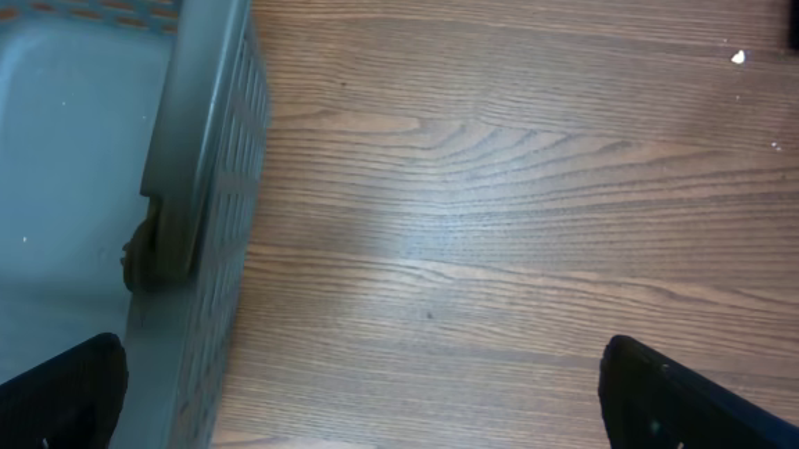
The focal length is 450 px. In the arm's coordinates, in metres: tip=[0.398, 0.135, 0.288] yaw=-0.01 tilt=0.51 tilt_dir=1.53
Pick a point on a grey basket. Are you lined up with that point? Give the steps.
Grey basket: at (52, 33)
Going straight down, the gripper lands at: (349, 256)
Offset right in the picture: about -0.261 m
Offset up in the picture: about 0.188 m
Picture right, in the arm's axes = (cos(yaw), sin(yaw)) = (cos(-0.01), sin(-0.01)) = (1.000, -0.010)
Picture up, in the arm's axes = (-sin(yaw), cos(yaw)) = (0.010, 1.000)
Move = offset right * picture right + offset up * picture up = -0.261 * (1.000, -0.010) + 0.188 * (0.010, 1.000) = (-0.259, 0.191) m
Target = tip + move = (0.398, 0.135) + (-0.259, 0.191) = (0.139, 0.326) m
Length of the move = sqrt((-0.259)^2 + 0.191^2) = 0.322 m
Lined up (within 0.02 m)? 0.322 >= 0.02, so no
